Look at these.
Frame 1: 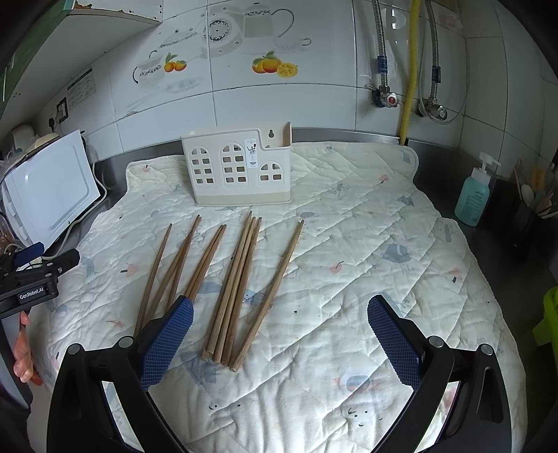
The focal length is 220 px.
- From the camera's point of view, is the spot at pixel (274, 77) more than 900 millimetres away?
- No
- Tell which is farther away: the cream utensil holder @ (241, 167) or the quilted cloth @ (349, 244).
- The cream utensil holder
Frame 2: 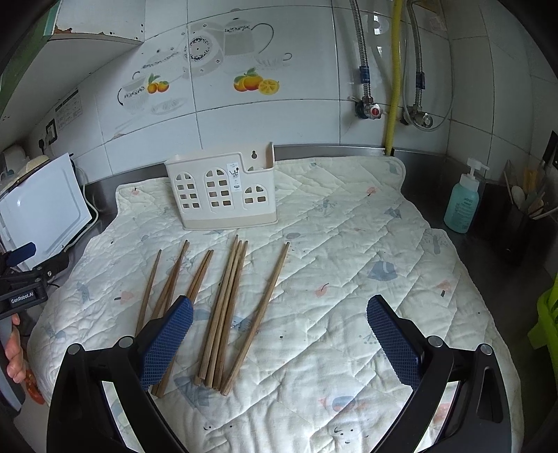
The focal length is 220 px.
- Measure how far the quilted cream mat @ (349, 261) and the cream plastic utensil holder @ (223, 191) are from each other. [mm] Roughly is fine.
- 234 millimetres
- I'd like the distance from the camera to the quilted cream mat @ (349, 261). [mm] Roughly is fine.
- 300 millimetres
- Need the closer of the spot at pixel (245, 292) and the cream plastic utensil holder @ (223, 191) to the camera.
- The spot at pixel (245, 292)
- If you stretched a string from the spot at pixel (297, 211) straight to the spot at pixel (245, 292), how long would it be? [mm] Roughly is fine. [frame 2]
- 221 millimetres
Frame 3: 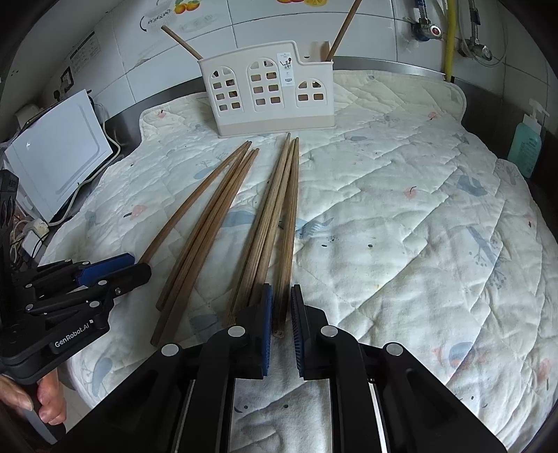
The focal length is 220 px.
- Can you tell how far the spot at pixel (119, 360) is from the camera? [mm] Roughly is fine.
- 104 millimetres
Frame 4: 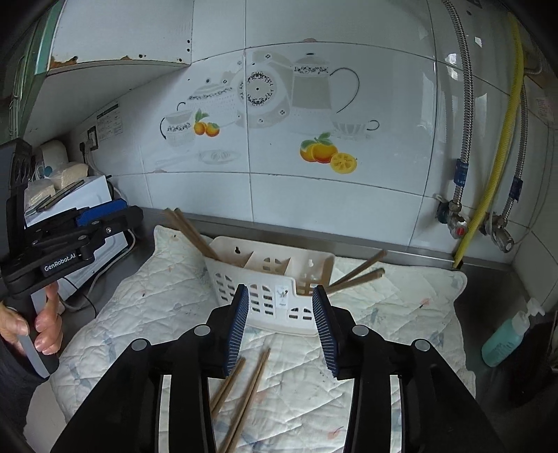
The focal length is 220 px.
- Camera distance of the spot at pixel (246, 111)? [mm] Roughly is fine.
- 338 millimetres
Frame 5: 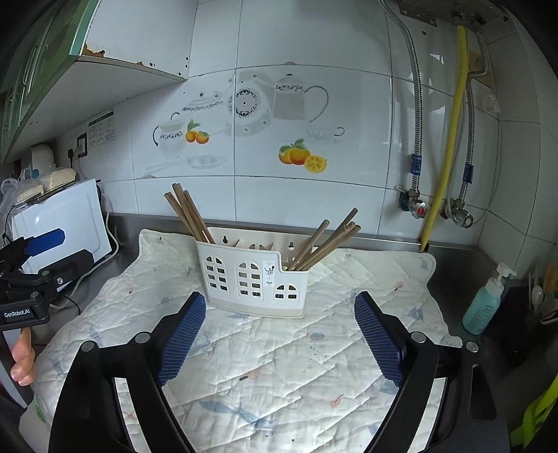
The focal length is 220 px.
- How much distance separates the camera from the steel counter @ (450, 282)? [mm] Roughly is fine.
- 431 millimetres
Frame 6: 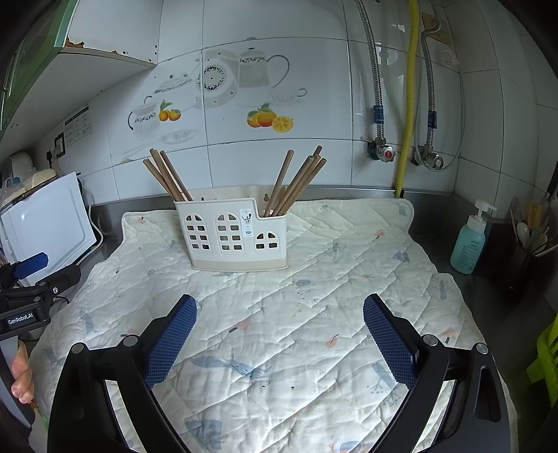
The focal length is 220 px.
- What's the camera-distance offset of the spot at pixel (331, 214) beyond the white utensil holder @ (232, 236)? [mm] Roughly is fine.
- 110 millimetres
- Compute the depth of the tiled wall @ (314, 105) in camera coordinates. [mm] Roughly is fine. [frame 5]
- 365 millimetres
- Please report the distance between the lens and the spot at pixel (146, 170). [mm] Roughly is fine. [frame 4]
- 486 millimetres
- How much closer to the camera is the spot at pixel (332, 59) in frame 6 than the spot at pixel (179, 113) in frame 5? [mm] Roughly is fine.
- 76 millimetres
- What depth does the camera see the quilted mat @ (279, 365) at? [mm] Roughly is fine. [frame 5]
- 281 millimetres
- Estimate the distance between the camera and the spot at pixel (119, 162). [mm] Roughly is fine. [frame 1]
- 502 millimetres
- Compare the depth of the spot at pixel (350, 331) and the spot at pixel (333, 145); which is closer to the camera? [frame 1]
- The spot at pixel (350, 331)
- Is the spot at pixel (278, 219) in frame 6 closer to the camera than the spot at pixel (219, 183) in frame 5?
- Yes
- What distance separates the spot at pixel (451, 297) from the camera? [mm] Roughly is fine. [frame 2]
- 217 millimetres
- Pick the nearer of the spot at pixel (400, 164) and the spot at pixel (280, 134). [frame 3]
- The spot at pixel (400, 164)
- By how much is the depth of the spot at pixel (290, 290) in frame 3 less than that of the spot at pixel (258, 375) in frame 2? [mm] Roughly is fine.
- 50 millimetres
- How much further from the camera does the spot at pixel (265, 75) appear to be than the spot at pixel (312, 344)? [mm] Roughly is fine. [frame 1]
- 190 millimetres
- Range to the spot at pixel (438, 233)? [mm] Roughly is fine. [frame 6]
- 481 millimetres
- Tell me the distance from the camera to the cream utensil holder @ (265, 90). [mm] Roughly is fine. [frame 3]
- 251 millimetres
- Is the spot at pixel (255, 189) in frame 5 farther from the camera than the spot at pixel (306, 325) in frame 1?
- Yes
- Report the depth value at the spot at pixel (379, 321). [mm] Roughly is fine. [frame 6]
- 88 millimetres
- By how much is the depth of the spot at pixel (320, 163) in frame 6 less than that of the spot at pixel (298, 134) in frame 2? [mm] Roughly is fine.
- 182 millimetres
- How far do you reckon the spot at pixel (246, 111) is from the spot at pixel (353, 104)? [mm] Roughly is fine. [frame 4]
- 187 millimetres
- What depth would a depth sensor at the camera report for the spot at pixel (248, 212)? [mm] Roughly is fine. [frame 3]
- 180 millimetres
